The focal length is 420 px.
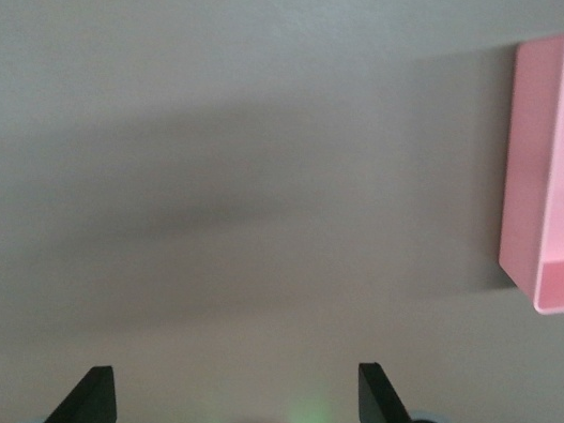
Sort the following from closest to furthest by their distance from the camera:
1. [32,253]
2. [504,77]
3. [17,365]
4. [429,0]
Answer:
1. [429,0]
2. [504,77]
3. [32,253]
4. [17,365]

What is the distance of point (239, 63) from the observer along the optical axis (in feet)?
1.622

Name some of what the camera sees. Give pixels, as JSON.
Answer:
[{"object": "bin", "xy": [558, 184]}]

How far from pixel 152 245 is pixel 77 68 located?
244 millimetres

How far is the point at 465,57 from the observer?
0.502 metres

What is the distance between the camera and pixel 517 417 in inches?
27.58

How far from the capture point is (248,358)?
64.2 centimetres

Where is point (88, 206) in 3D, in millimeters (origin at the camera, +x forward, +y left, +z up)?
(548, 262, 7)

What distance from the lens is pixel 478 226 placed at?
0.578 meters

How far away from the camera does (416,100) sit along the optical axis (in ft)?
1.695

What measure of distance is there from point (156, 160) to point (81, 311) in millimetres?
266

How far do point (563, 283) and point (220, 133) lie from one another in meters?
0.487

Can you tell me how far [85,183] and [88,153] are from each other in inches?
1.63

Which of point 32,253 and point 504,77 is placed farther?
point 32,253

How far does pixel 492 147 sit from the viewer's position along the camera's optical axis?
0.541m

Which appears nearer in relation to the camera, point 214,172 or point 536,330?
point 214,172

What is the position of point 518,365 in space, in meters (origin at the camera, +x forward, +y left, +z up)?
(0.663, -0.375, -0.245)

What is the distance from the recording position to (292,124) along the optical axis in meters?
0.522
